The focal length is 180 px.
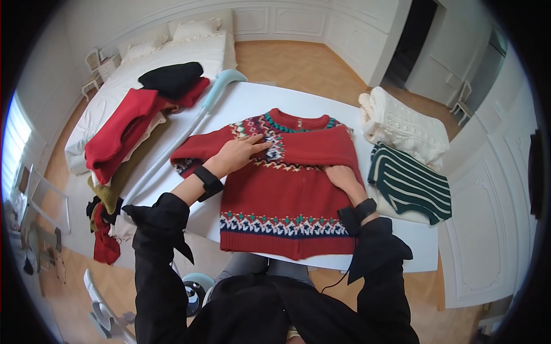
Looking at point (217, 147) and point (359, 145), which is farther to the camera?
point (359, 145)

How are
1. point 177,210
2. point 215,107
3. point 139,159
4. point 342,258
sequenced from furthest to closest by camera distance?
point 215,107 > point 139,159 > point 342,258 > point 177,210

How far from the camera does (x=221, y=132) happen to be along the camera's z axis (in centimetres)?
49.3

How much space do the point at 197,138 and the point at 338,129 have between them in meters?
0.411

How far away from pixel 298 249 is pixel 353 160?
0.272 meters

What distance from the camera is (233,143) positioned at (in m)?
0.394

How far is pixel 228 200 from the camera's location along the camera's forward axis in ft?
1.294

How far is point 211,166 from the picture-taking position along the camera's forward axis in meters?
0.345

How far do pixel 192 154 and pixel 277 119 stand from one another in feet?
0.866

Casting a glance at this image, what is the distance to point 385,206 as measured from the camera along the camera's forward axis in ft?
1.281

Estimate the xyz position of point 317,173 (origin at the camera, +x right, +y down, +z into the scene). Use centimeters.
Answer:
(11.1, -0.3, 44.2)

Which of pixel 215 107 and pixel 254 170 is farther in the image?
pixel 215 107

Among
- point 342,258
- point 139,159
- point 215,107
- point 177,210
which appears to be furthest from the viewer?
point 215,107

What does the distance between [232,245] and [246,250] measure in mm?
33

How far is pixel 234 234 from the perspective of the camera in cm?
35.5

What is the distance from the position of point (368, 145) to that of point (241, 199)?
0.432 m

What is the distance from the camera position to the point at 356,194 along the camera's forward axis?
376 mm

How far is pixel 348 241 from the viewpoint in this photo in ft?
1.198

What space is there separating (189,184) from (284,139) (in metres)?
0.277

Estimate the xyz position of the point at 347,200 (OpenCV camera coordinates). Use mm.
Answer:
(184, 67, 415)

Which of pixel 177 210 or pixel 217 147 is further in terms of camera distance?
pixel 217 147

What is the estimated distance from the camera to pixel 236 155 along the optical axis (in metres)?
0.375

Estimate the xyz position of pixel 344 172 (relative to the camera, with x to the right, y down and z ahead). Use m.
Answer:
(0.175, -0.005, 0.416)
